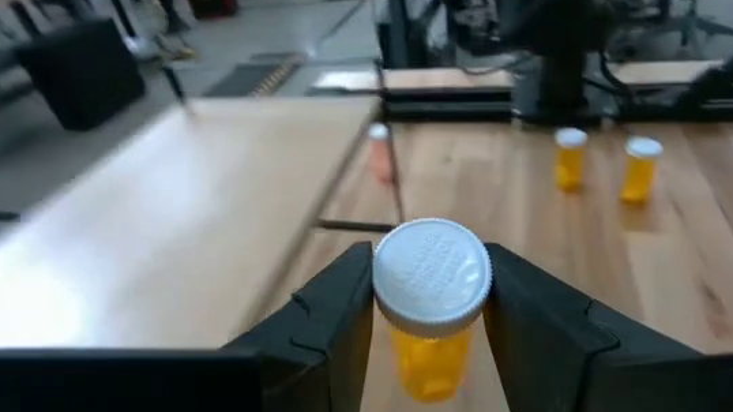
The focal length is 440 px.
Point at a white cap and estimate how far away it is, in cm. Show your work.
Pixel: (432, 261)
Edges: (432, 218), (432, 337)
Apparent size = 337 - 218 = 119 px
Physical size ~ 2.7 cm
Depth = focal length * physical size / apparent size = 440 * 2.7 / 119 = 10.0 cm
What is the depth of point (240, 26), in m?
4.474
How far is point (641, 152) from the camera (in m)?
0.401
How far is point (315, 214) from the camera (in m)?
0.253
